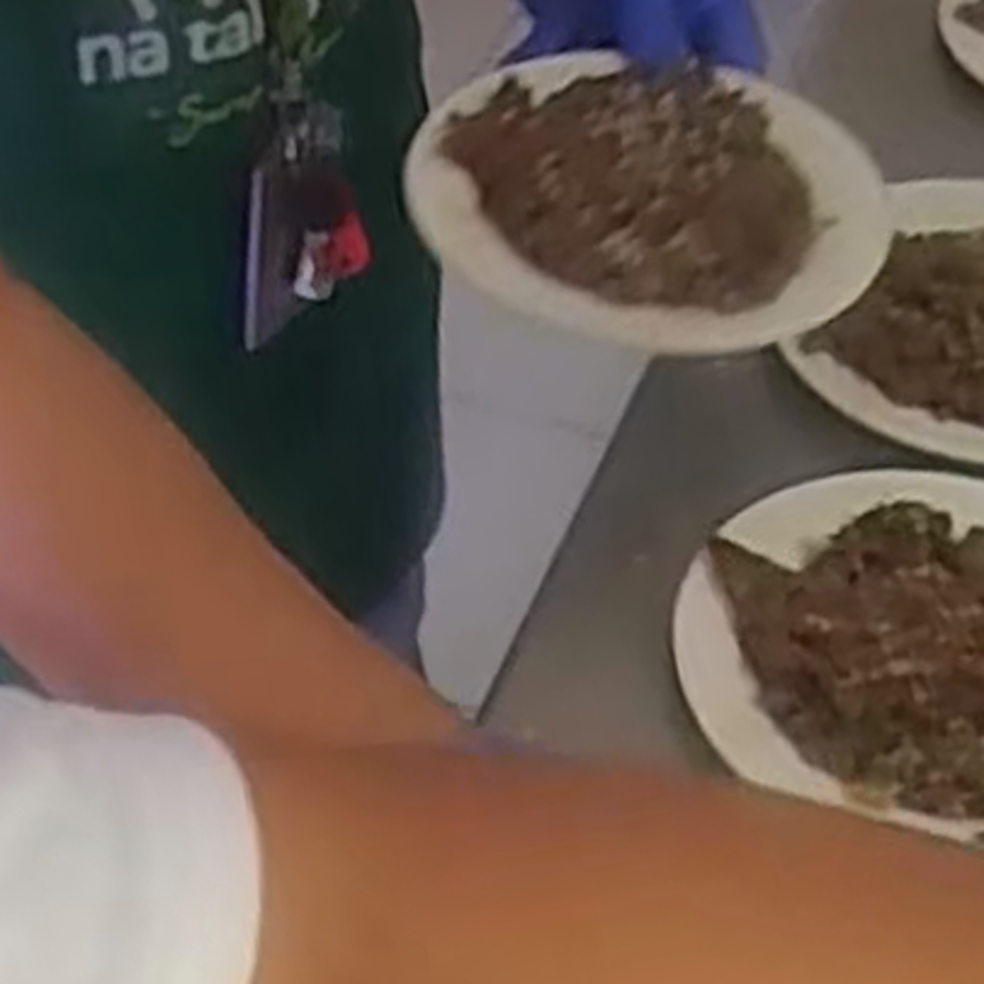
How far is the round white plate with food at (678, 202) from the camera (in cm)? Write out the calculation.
Endpoints: (405, 163), (890, 244)
Real size ≈ 15.5 cm
Size in the image = √((890 - 405)² + (244 - 163)²) = 492 px
Focal length ≈ 1850 px
Depth = focal length · real size / size in the image = 1850 · 15.5 / 492 = 58.3 cm
